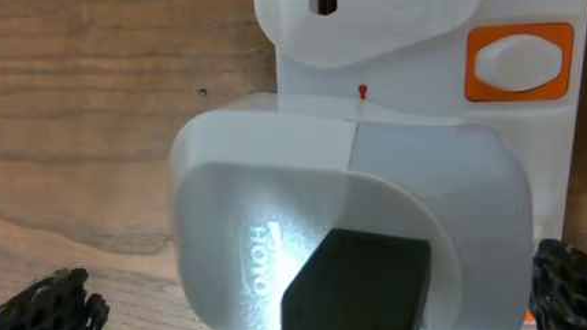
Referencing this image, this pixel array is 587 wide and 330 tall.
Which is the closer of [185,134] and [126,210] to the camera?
[185,134]

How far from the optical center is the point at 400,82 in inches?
3.68

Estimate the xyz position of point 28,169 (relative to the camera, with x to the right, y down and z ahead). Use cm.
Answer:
(-10.9, 0.2, 18.2)

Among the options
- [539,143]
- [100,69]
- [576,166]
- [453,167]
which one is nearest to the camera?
[453,167]

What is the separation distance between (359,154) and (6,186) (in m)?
0.18

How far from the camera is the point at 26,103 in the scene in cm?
17.0

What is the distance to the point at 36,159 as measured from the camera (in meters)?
0.18

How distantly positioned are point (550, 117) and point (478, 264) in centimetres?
4.1

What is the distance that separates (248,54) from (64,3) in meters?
0.07

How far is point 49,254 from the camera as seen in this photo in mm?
193

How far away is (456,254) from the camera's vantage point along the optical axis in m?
0.07

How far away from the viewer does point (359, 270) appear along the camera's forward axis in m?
0.06

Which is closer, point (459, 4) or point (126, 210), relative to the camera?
point (459, 4)

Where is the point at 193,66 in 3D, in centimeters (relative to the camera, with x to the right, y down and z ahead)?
(-3.2, -3.2, 14.2)

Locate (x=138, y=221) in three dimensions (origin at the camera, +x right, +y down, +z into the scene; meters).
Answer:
(-0.059, 0.021, 0.171)

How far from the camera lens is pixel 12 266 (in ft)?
0.67

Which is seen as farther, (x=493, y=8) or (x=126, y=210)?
(x=126, y=210)

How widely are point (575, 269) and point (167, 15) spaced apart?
5.00 inches

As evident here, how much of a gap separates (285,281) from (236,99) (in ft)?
0.24

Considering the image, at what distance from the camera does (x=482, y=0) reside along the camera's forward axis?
8.3 cm

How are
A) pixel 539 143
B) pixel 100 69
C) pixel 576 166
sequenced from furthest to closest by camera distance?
pixel 100 69, pixel 576 166, pixel 539 143

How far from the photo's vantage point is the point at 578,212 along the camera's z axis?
118 mm
